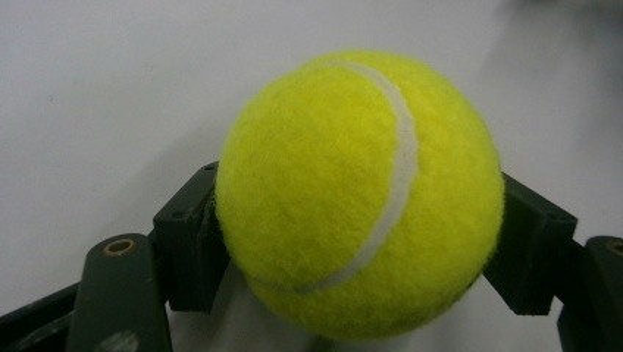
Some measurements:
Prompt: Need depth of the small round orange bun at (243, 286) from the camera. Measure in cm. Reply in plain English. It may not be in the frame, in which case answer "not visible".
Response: not visible

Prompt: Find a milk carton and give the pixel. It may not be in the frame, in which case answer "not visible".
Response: not visible

Prompt: How far from the camera would you say the point at (55, 21) is (cm)? Reply in plain English.
Response: Along the camera's viewing axis, the point at (55, 21) is 12.5 centimetres out.

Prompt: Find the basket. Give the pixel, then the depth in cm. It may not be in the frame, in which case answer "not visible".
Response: not visible

Prompt: Can you tell how far the point at (282, 156) is from the camera (cm)? Reply in plain English.
Response: The z-distance from the camera to the point at (282, 156) is 4.6 centimetres.

